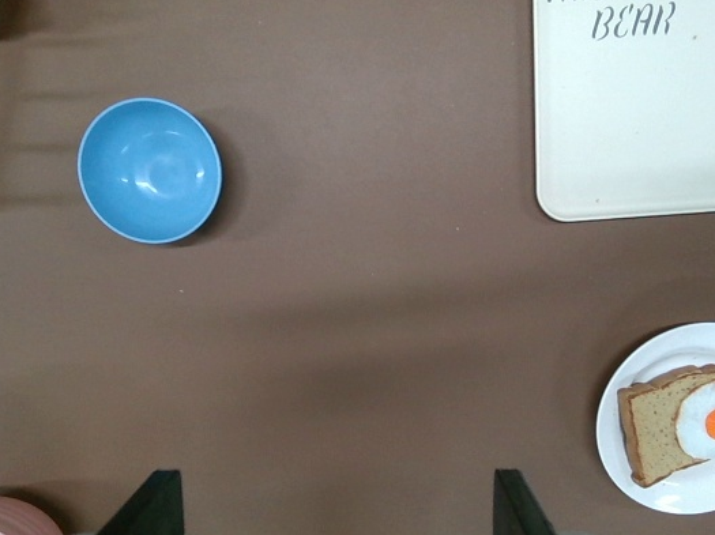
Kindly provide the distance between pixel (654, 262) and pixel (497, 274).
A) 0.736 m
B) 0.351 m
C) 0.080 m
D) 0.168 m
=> D) 0.168 m
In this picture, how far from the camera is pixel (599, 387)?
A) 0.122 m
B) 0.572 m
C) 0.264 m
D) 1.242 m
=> B) 0.572 m
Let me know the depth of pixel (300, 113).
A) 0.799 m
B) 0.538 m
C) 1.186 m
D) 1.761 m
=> B) 0.538 m
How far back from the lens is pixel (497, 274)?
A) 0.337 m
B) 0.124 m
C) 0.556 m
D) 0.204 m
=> C) 0.556 m
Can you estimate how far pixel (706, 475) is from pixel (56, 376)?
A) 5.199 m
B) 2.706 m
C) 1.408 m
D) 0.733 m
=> D) 0.733 m
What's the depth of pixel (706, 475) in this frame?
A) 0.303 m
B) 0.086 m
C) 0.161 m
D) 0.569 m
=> D) 0.569 m
